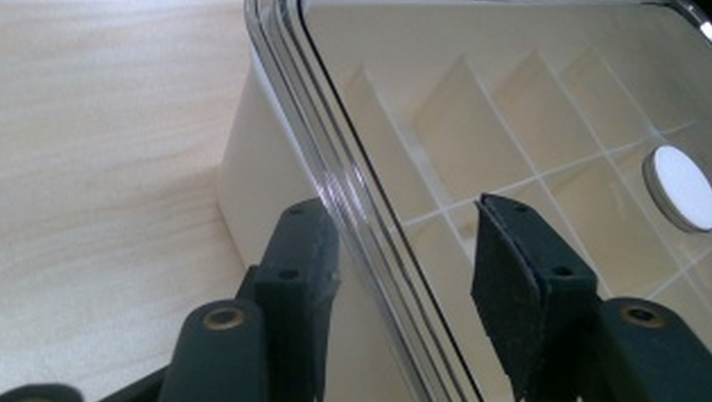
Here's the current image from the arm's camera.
Report the depth value at pixel [195, 163]. Roughly is fine. Answer in a sentence.

Its depth is about 19 centimeters.

What's the camera depth reading for pixel [37, 105]? Roughly is fine. Tell me briefly.

17 centimeters, roughly.

i need the depth for pixel [177, 231]
Roughly is fine. Tell me briefly.

18 centimeters or so.

Checking: how far is pixel [93, 265] from my camera right now? Roughly is fine. Tell me briefly.

About 16 centimeters.

I'm wondering how far pixel [37, 105] is from pixel [351, 19]. Roughly is fine. Answer in a sentence.

My estimate is 11 centimeters.

